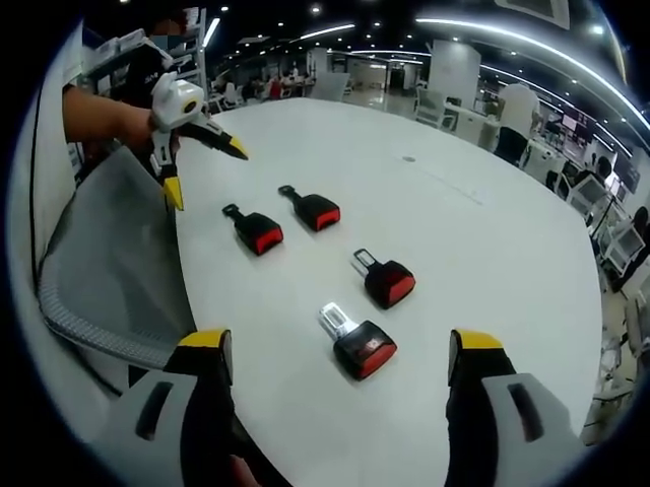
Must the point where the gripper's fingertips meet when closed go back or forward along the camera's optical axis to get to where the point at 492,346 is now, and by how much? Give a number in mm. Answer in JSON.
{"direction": "back", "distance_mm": 50}

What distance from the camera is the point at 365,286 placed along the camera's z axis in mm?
272

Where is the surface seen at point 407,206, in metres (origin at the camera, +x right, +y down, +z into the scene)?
(0.161, -0.079, 0.423)

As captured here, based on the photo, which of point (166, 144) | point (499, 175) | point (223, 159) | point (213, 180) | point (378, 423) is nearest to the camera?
point (378, 423)

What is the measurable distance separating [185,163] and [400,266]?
744 millimetres

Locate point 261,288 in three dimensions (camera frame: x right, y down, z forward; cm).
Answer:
(-8.8, 5.7, 26.4)

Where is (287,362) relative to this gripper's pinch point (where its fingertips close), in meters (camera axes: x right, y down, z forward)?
(-0.048, 0.060, 0.070)

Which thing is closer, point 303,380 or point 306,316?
point 303,380

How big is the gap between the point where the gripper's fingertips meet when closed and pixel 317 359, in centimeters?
9.6

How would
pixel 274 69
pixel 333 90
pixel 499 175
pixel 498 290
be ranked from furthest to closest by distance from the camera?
1. pixel 274 69
2. pixel 333 90
3. pixel 499 175
4. pixel 498 290

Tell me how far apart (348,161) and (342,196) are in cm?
18.3

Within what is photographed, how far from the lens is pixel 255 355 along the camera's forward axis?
197 mm

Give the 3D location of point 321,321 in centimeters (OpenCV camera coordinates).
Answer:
(-1.0, 8.8, 23.5)

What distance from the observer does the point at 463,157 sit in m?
0.733

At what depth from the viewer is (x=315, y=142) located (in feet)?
2.151

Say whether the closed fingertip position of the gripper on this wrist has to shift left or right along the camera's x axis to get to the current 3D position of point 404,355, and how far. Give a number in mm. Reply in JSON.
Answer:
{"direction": "right", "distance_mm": 78}

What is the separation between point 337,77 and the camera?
4.334ft

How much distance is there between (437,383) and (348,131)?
33.12 inches

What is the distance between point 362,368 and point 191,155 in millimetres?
863

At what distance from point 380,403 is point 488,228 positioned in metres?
0.425

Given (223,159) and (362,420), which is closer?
(362,420)

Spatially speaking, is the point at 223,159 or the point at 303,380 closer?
the point at 303,380

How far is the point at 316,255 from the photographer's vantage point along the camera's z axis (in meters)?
0.312

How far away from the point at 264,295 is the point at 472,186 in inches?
25.95

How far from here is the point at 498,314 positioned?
0.234 meters

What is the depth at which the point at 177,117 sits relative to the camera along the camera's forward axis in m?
0.206

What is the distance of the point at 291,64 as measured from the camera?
3.599 metres
